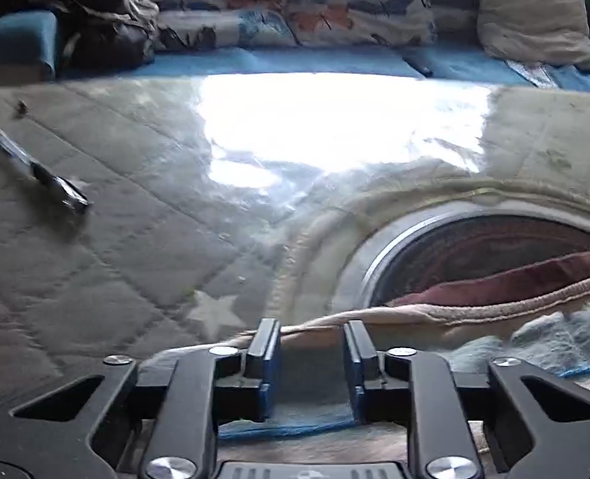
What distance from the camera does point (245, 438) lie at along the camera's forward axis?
6.28 inches

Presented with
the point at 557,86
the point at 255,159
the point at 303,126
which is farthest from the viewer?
the point at 557,86

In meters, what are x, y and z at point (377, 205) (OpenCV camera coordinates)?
(0.049, -0.020, 0.284)

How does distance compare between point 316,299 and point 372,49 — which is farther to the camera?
point 372,49

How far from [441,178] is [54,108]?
1.043 ft

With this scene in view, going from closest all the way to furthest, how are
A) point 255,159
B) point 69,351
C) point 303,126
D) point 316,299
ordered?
point 69,351, point 316,299, point 255,159, point 303,126

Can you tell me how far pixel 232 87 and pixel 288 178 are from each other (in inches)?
6.05

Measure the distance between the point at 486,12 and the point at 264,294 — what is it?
6.588 feet

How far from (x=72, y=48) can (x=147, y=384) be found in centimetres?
137.8

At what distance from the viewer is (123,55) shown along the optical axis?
48.34 inches

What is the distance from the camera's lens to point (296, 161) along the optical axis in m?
0.32

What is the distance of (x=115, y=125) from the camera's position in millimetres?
345

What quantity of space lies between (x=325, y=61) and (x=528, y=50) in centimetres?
91.2

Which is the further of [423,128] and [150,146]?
[423,128]

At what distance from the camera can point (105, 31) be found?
46.96 inches

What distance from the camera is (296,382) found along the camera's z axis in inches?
7.14

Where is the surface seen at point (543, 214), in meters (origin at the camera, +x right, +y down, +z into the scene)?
(0.166, -0.015, 0.293)

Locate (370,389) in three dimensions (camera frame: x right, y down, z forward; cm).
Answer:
(1.7, 3.4, 10.4)

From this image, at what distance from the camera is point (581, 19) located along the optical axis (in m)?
1.73

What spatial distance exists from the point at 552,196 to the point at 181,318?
26.5 cm

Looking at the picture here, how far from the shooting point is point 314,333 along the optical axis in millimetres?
186

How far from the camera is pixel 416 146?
1.139 feet

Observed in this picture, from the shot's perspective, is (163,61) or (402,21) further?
(402,21)
